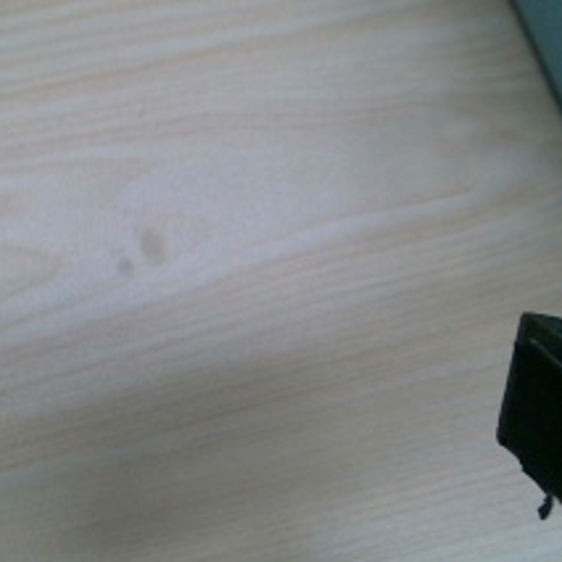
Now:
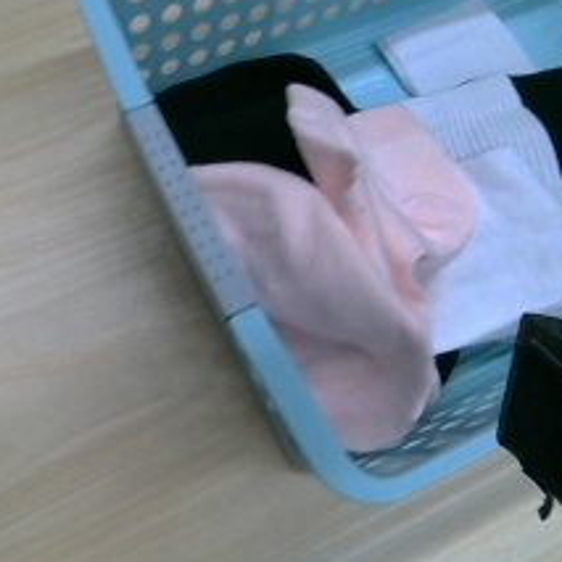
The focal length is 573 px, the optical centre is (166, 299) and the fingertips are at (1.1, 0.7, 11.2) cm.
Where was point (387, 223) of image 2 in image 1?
out of view
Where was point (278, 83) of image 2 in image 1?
out of view
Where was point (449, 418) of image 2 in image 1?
out of view
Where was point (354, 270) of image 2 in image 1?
out of view
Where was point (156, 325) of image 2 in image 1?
[455, 91]
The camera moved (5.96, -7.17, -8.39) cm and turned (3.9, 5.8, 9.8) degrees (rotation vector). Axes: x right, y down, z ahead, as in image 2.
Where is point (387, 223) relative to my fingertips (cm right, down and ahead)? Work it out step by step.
Match in image 1: out of view, so can't triangulate
Depth: about 22.8 cm
Right of the camera = (x - centre x) * depth / focal length = (387 - 166) * 22.8 / 573 = 8.8 cm
Down from the camera = (y - centre y) * depth / focal length = (223 - 299) * 22.8 / 573 = -3.0 cm
Offset = (right, down, depth) - fingertips = (8.8, -3.0, 22.8) - (1.1, 0.7, 11.2) = (7.7, -3.7, 11.6) cm
Between the fingers? no
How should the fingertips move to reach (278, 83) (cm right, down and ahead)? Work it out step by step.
Match in image 1: out of view, so can't triangulate
Depth: about 28.2 cm
Right of the camera = (x - centre x) * depth / focal length = (278 - 166) * 28.2 / 573 = 5.5 cm
Down from the camera = (y - centre y) * depth / focal length = (83 - 299) * 28.2 / 573 = -10.6 cm
Offset = (right, down, depth) - fingertips = (5.5, -10.6, 28.2) - (1.1, 0.7, 11.2) = (4.4, -11.3, 17.0) cm
Between the fingers? no
